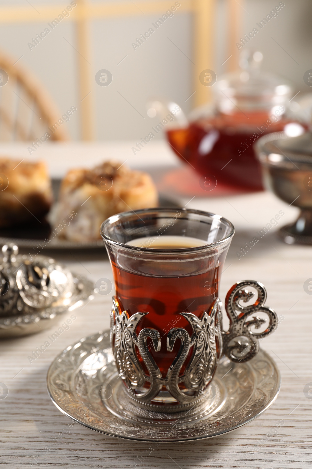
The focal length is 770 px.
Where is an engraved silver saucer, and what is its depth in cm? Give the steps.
Position in the image: (116, 416)
Edges: (48, 388), (273, 401)
Size in the image = sqrt((273 - 48)^2 + (401 - 388)^2) = 225 px
True size ≈ 11.2 cm
Depth = focal length * true size / size in the image = 770 * 11.2 / 225 = 38.3 cm
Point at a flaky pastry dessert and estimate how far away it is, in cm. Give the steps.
Position in the image: (99, 199)
Edges: (50, 221), (150, 176)
Size in the image = sqrt((150 - 50)^2 + (221 - 176)^2) = 110 px
True size ≈ 8.6 cm
Depth = focal length * true size / size in the image = 770 * 8.6 / 110 = 60.2 cm
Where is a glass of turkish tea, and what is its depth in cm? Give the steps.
Position in the image: (165, 267)
Edges: (162, 375), (174, 208)
Size in the image = sqrt((174 - 162)^2 + (375 - 208)^2) = 167 px
True size ≈ 8.3 cm
Depth = focal length * true size / size in the image = 770 * 8.3 / 167 = 38.3 cm
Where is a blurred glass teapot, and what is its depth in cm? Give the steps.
Position in the image: (231, 123)
Edges: (179, 157), (289, 84)
Size in the image = sqrt((289 - 179)^2 + (157 - 84)^2) = 132 px
True size ≈ 12.2 cm
Depth = focal length * true size / size in the image = 770 * 12.2 / 132 = 71.2 cm
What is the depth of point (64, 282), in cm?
47.4
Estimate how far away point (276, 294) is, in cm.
50.3
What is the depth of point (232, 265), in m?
0.549
